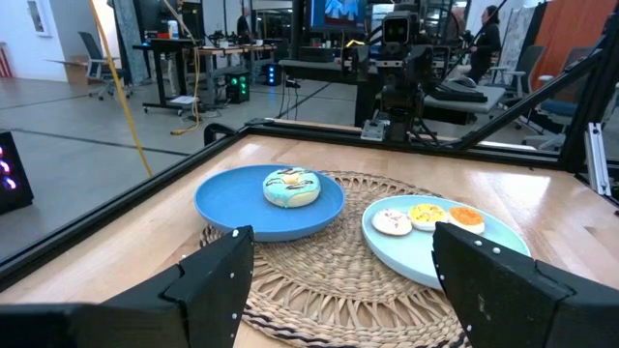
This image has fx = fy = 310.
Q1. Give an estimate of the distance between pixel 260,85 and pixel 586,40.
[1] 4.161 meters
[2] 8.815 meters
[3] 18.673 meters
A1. 1

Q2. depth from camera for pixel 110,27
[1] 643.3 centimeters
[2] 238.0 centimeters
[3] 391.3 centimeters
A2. 3

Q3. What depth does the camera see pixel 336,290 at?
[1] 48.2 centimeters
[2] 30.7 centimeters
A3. 2

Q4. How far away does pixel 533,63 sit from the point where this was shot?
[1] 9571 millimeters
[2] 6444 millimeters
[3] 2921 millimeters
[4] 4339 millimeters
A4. 3

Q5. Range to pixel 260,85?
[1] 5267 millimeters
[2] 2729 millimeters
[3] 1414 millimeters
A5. 1

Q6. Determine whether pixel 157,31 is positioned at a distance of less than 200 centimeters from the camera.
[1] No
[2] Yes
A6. 1

